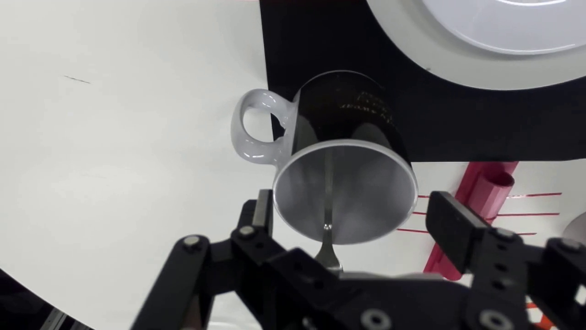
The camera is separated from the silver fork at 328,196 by 22.4 centimetres.
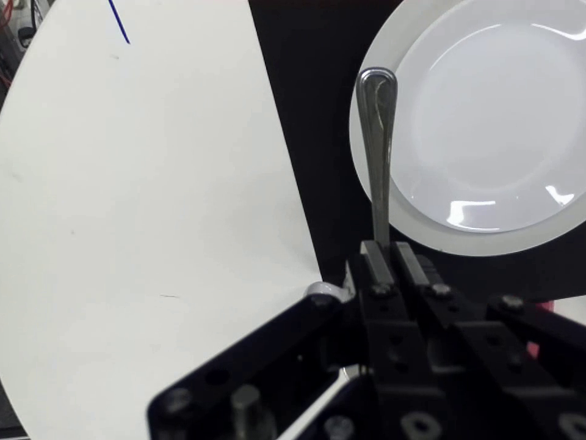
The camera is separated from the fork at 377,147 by 18.3 centimetres.
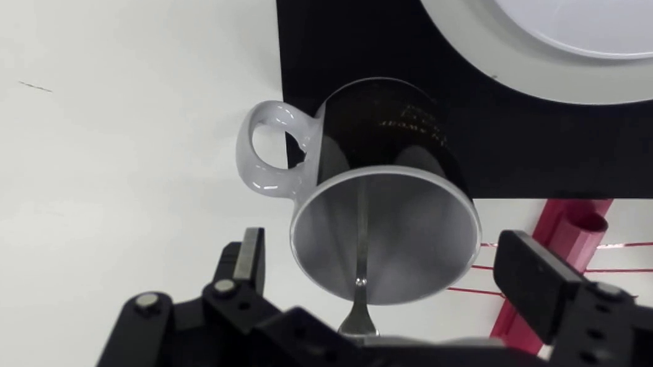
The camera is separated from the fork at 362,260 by 22.8 centimetres.
